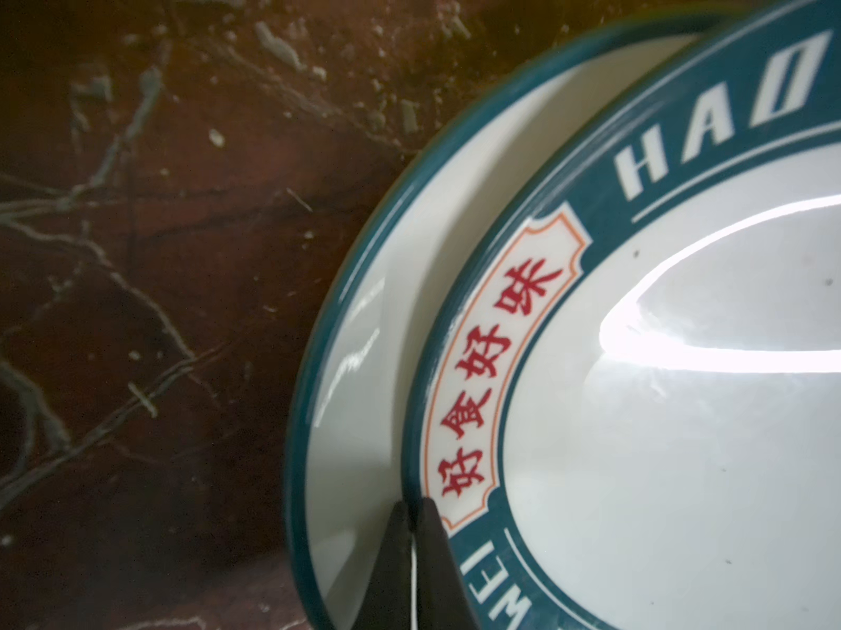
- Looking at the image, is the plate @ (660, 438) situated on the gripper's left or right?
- Right.
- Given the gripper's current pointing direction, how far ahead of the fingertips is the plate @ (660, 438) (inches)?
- About 0.6 inches along the axis.
